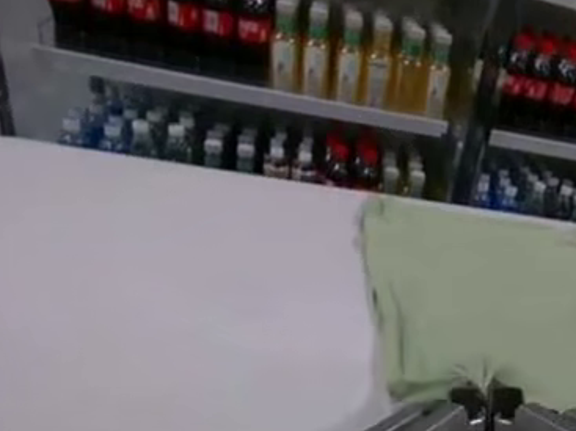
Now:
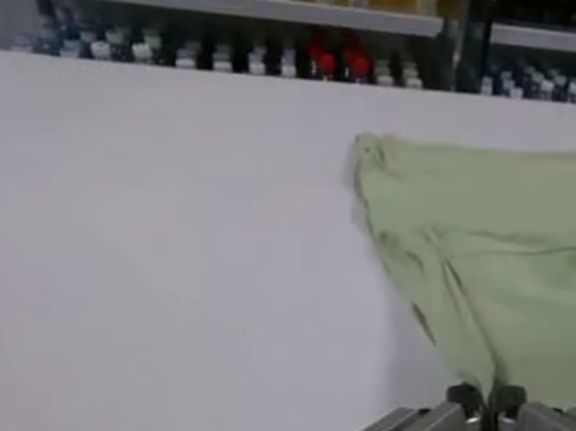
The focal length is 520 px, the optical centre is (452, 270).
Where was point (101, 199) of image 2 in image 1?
[137, 278]
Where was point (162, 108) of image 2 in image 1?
[193, 201]
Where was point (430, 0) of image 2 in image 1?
[438, 106]
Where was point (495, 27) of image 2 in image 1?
[494, 132]
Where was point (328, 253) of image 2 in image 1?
[316, 337]
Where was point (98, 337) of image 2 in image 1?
[125, 393]
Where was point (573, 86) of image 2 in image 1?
[565, 188]
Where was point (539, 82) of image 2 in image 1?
[532, 182]
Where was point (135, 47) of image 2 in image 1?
[170, 127]
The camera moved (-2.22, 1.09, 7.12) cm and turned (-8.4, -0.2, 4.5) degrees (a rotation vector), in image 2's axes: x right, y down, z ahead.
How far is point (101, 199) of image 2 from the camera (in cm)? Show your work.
Same point in image 1: (137, 278)
Lens distortion: small
With the camera's turn undone = (137, 278) rotated by (8.4, 0.2, -4.5) degrees = (137, 226)
Parallax in x = 137 - 101 = 36 px
Pixels from centre = 137 - 452 = -315 px
Depth = (focal length * move right - pixels from centre * move ahead) / parallax = (520 * (-2.22) - (-315) * 7.12) / 36 = (-1154.4 - (-2242.8)) / 36 = 1088.4 / 36 = 30.2 cm
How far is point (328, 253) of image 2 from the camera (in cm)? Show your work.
Same point in image 1: (316, 337)
Lens distortion: small
With the camera's turn undone = (316, 337) rotated by (8.4, 0.2, -4.5) degrees = (322, 271)
Parallax in y = 271 - 253 = 18 px
Pixels from centre = 271 - 270 = 1 px
Depth = (focal length * move down - pixels from centre * move ahead) / parallax = (520 * 1.09 - 1 * 7.12) / 18 = (566.8 - 7.12) / 18 = 559.68 / 18 = 31.1 cm
